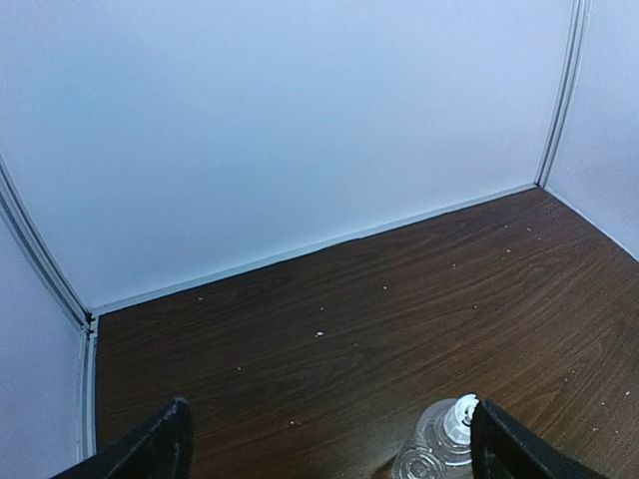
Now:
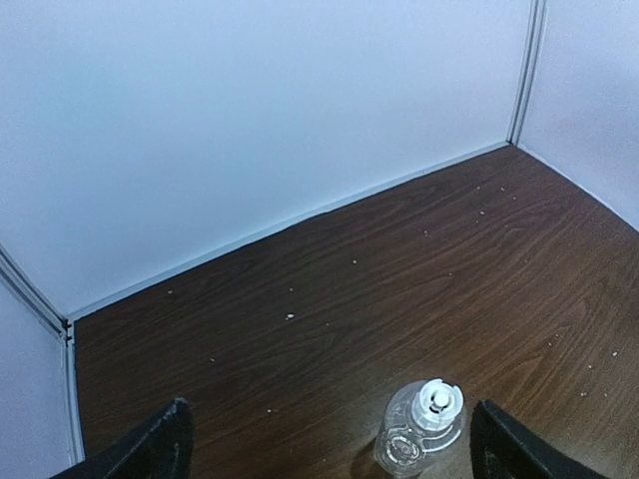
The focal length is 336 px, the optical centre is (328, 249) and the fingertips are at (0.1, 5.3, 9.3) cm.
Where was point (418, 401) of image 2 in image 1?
[453, 414]
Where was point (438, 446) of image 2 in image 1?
[465, 460]
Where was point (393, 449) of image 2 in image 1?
[413, 467]
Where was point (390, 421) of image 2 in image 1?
[418, 437]
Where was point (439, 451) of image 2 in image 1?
[465, 465]
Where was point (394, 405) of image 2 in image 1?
[425, 420]
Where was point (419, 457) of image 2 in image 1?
[442, 472]
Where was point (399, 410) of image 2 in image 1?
[426, 427]
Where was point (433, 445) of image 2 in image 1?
[460, 459]
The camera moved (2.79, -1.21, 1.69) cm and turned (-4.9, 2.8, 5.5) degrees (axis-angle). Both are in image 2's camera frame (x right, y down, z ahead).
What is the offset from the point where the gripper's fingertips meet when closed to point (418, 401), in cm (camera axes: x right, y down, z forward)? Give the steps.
Same point in image 1: (453, 414)
Lens distortion: too large to triangulate
Depth by eye ≈ 20.4 cm
Right of the camera ≈ 6.1 cm
Down from the camera ≈ 10.2 cm
From the fingertips = (right, down, depth) − fingertips = (6.1, 10.2, 20.4) − (0.1, 5.3, 9.3) = (6.0, 4.9, 11.1) cm
If I closed now, would that point be between the fingertips? no
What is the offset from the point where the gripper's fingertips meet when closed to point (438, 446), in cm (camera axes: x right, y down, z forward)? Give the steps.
Same point in image 1: (465, 460)
Lens distortion: too large to triangulate
Depth by eye ≈ 21.1 cm
Right of the camera ≈ 8.2 cm
Down from the camera ≈ 14.6 cm
From the fingertips = (right, down, depth) − fingertips = (8.2, 14.6, 21.1) − (0.1, 5.3, 9.3) = (8.1, 9.3, 11.8) cm
If I closed now, would that point be between the fingertips? no
